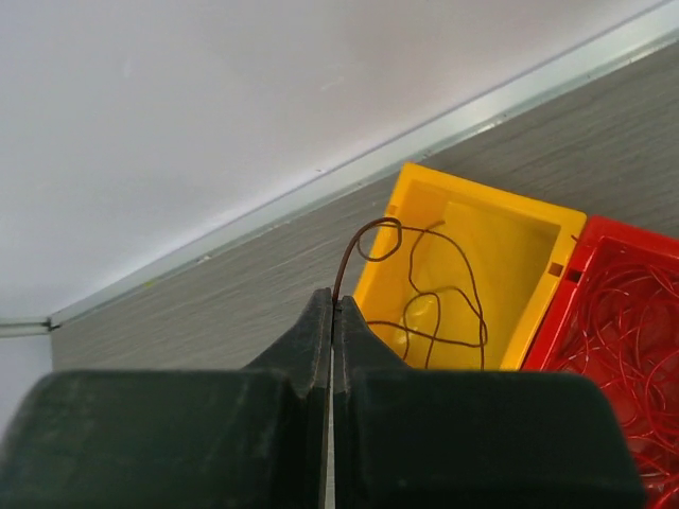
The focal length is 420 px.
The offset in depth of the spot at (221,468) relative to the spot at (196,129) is -11.3 inches.
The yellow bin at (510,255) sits 12.5 inches from the camera.
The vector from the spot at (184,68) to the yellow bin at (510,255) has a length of 10.3 inches.
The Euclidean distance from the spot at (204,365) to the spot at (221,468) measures 19.9 inches.
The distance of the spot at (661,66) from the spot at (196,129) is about 13.1 inches.
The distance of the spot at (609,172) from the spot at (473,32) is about 5.4 inches.
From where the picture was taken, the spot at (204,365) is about 19.6 inches away.
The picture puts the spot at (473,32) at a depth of 11.1 inches.
